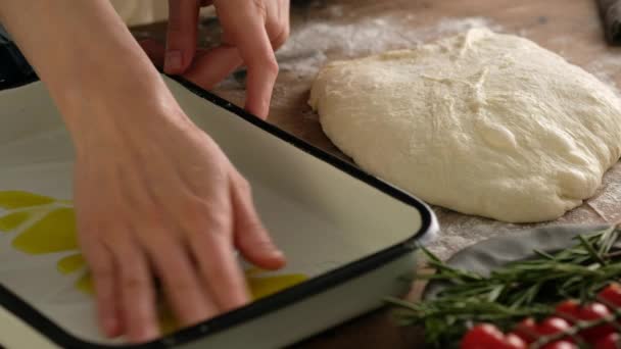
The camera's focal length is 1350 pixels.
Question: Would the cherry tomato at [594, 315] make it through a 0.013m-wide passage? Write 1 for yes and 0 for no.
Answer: 0

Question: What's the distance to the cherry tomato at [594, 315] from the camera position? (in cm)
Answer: about 93.9cm

